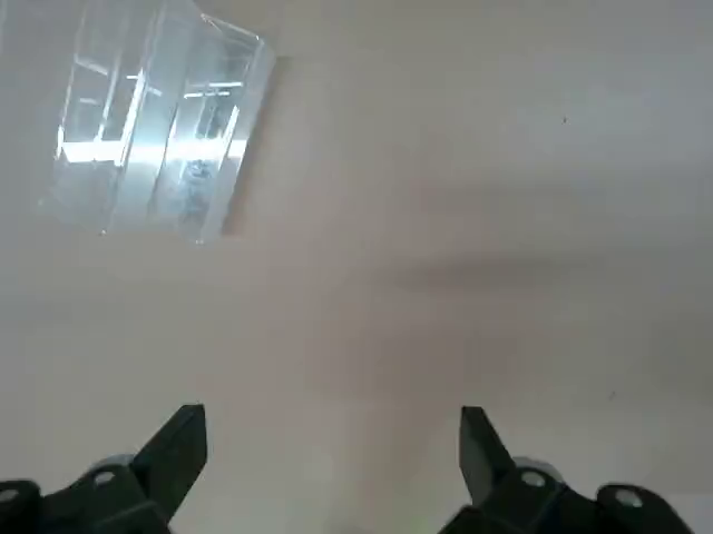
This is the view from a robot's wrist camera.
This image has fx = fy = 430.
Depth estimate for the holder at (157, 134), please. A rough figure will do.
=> 0.54 meters or so.
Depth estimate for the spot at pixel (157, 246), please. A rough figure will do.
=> 0.57 meters or so.
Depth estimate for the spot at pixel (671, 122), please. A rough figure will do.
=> 0.54 meters or so.
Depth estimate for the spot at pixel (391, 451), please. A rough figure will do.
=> 0.63 meters or so.
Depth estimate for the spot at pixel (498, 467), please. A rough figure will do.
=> 0.11 meters or so.
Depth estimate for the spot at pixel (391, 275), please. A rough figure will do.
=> 0.58 meters or so.
